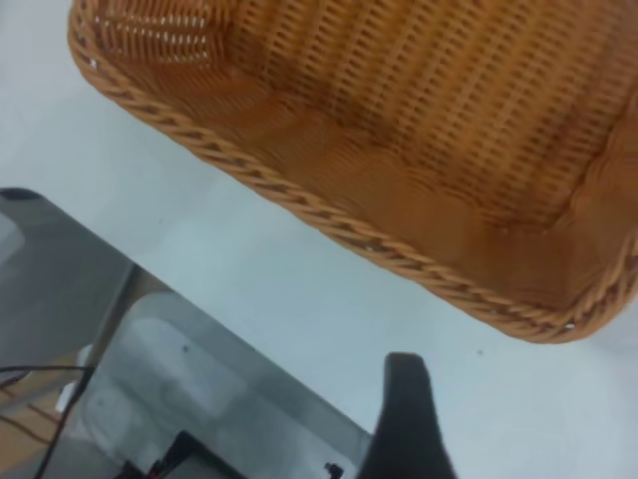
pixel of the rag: rag not found
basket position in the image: (329, 220)
